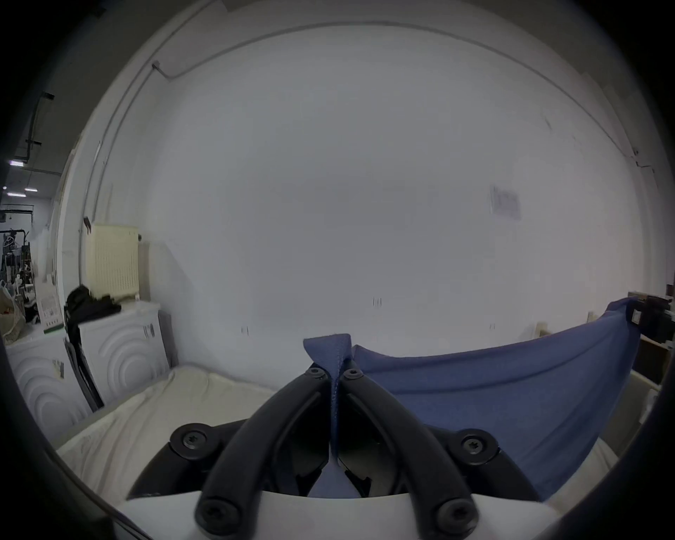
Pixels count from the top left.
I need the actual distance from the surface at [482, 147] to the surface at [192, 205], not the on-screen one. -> 1664 mm.
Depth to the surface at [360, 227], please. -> 845 mm.
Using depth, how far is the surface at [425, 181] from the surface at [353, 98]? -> 597 mm.
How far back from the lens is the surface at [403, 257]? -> 832 mm.
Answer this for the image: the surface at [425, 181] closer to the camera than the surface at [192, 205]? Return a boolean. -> True
